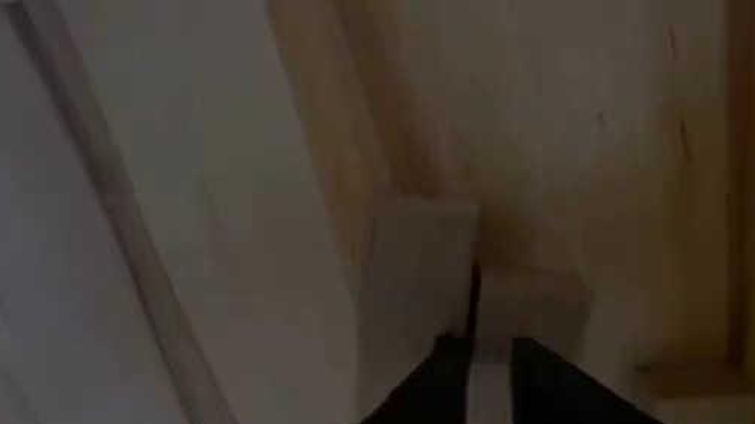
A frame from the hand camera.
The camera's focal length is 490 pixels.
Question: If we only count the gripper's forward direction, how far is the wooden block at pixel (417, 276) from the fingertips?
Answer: Around 0.6 cm.

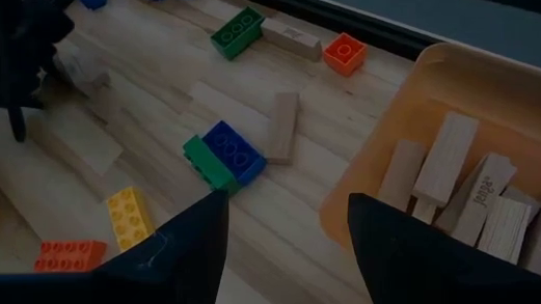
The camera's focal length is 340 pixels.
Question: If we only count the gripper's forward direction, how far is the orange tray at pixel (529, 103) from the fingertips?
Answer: Around 17.6 cm.

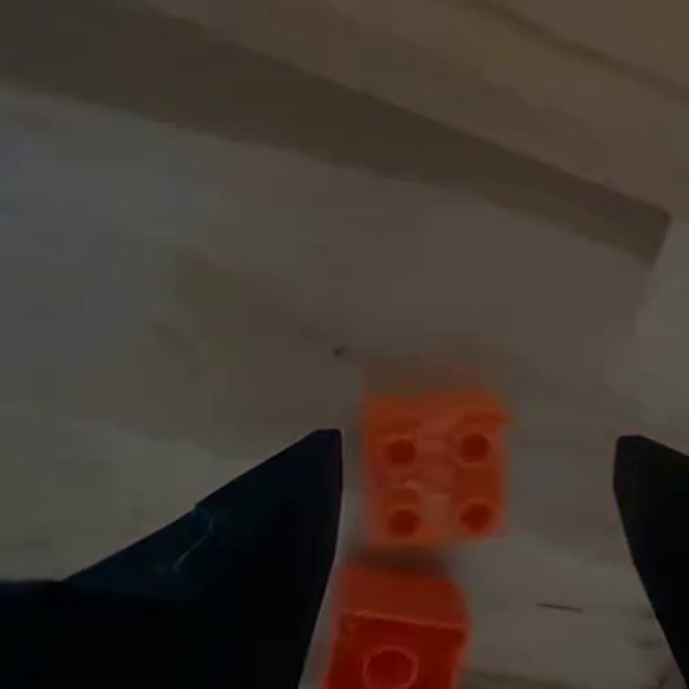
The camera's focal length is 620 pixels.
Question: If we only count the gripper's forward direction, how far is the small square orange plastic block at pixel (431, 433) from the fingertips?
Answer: Around 2.8 cm.

